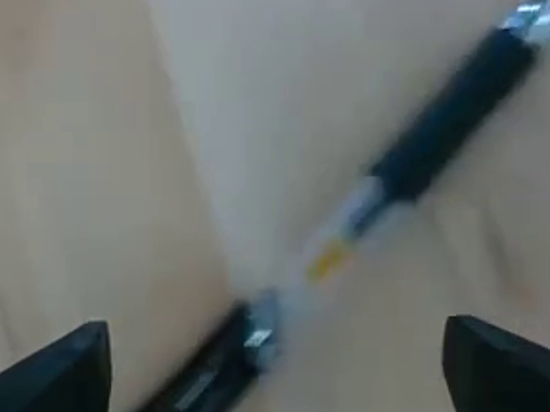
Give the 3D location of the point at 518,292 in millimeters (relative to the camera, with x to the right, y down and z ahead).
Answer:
(47, 17, 125)

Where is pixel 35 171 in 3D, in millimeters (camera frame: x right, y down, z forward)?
(-52, -8, 132)

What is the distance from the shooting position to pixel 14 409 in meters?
0.068

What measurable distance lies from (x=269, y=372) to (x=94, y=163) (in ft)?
0.189

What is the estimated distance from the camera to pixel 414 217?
0.414ft

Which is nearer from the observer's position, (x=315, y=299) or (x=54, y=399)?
(x=54, y=399)

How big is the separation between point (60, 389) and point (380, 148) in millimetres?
78

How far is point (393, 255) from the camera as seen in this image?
0.415ft

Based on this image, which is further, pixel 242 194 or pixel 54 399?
pixel 242 194

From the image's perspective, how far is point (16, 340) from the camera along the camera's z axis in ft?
0.431

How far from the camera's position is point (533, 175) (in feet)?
0.410

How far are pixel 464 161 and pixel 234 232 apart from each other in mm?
48

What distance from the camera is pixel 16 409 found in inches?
2.66

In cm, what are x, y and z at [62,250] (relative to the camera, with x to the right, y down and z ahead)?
(-4.6, 1.0, 13.1)

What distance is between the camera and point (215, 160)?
0.129 metres

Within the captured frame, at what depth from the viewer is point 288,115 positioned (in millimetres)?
128

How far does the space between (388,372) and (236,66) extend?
70 mm

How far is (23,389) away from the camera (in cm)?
7.3

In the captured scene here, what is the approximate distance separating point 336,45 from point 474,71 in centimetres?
2.7

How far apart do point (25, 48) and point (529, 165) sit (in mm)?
107
